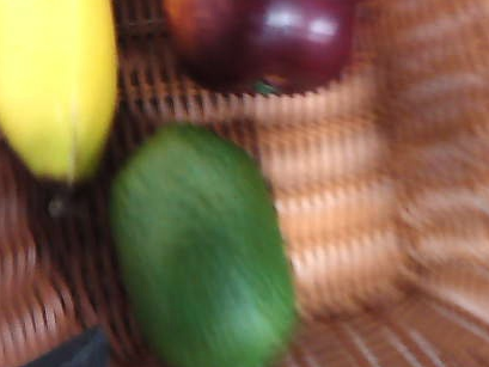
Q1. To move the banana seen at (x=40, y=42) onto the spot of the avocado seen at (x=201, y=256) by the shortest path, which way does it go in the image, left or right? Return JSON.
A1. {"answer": "right"}

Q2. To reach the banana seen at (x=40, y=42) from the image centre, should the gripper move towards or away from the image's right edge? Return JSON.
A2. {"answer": "away from"}

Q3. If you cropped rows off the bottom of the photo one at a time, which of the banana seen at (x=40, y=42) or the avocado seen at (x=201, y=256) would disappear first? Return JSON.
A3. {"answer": "the avocado"}

